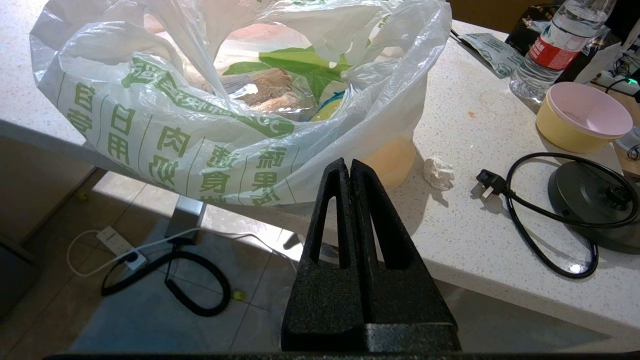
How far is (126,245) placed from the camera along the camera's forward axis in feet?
3.876

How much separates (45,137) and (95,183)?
1.176 meters

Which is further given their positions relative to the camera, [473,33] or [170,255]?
[170,255]

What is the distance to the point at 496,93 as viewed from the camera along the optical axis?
1.901ft

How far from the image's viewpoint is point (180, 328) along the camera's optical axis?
3.354 ft

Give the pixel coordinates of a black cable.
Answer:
[529, 205]

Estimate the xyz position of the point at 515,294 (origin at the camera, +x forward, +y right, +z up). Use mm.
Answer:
(352, 213, -125)

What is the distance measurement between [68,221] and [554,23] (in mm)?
1599

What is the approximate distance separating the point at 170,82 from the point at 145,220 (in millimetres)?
1127

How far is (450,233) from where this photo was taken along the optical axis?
381 millimetres

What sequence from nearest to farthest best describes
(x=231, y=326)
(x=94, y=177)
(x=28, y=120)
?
(x=28, y=120) < (x=231, y=326) < (x=94, y=177)

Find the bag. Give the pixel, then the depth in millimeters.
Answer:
(200, 125), 305 millimeters

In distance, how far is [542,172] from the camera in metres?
0.463

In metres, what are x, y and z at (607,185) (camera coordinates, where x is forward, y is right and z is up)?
(0.429, 0.384, -0.007)

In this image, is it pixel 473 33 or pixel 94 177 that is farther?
pixel 94 177

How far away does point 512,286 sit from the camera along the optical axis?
1.140 feet

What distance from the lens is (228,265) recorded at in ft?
3.869

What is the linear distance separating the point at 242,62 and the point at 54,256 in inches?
45.98

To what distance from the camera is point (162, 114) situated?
29.2cm
